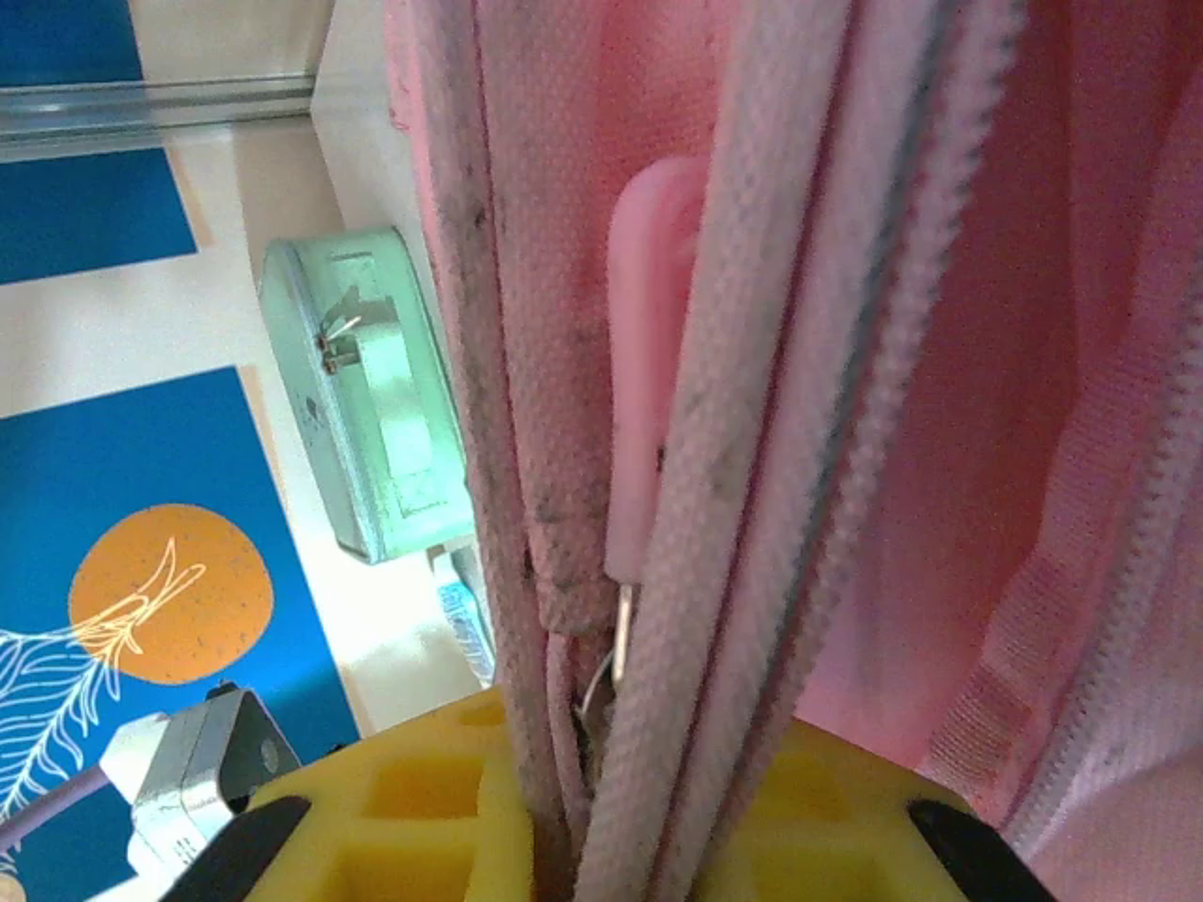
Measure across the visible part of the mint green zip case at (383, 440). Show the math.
Real size ~ 23.6 cm
Edge pixels: (322, 239), (417, 550)
Apparent size = sqrt((417 - 322)**2 + (550 - 239)**2) = 325 px
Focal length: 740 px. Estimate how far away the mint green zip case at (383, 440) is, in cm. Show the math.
Depth = focal length * real size / apparent size = 740 * 23.6 / 325 = 53.7 cm
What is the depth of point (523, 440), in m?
0.065
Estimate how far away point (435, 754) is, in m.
0.072
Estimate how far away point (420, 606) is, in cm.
76.4
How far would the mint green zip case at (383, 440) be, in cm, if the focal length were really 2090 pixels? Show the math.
Depth = focal length * real size / apparent size = 2090 * 23.6 / 325 = 151.8 cm
